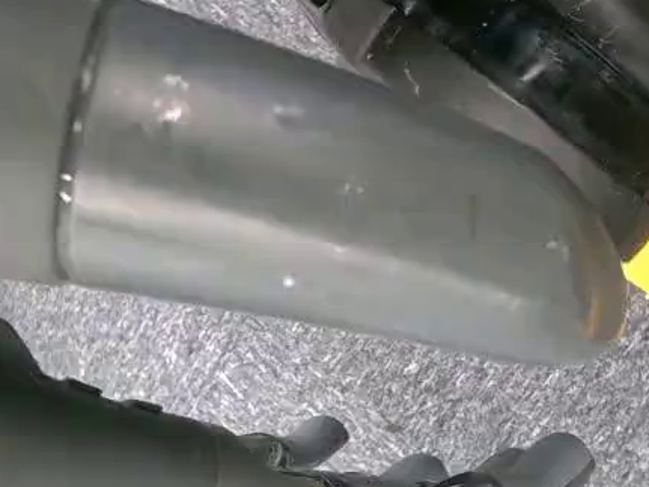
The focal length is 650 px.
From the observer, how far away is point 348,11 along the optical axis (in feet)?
0.521

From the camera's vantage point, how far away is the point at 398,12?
0.160 m

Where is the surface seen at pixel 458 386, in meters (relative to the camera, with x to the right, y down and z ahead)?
(0.160, 0.171, 0.755)

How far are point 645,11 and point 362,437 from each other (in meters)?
0.761

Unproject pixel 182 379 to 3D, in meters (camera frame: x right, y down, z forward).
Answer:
(-0.209, 0.206, 1.006)

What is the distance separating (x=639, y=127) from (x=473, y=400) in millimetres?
636

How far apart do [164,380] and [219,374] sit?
4.36 inches

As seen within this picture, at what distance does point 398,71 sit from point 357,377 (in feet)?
2.319

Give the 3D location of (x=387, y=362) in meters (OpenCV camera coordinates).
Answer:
(0.081, 0.150, 0.809)

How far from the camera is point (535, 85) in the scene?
15.0 cm

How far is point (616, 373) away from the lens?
2.140 ft

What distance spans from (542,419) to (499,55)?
2.056 feet

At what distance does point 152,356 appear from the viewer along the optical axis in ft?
3.422

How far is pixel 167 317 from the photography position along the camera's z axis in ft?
3.353

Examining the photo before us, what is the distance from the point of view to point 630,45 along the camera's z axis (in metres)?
0.134

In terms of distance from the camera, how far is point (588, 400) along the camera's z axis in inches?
26.24

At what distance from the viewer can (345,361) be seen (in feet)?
2.767

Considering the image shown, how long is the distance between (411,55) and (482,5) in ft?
0.066
